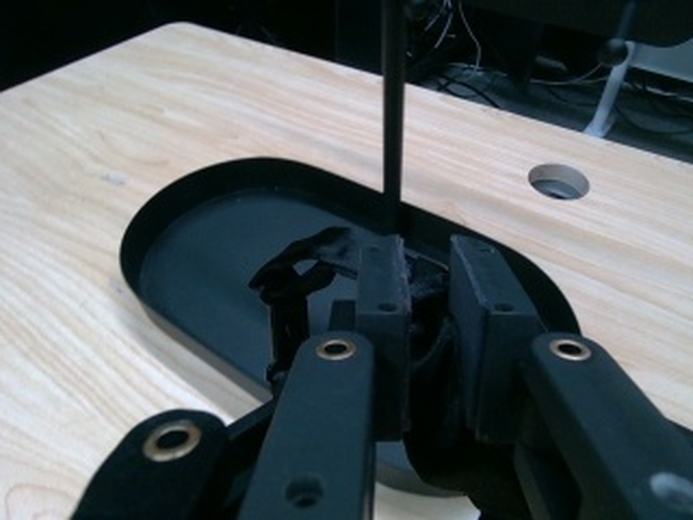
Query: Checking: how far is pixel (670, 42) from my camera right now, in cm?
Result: 16.0 centimetres
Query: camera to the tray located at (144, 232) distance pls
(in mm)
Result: 335 millimetres
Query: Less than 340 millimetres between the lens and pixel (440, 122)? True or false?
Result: false
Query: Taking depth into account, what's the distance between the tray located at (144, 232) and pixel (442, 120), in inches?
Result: 11.1 inches
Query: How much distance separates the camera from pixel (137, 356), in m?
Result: 0.284 metres
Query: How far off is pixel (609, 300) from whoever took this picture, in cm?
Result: 28.9 centimetres
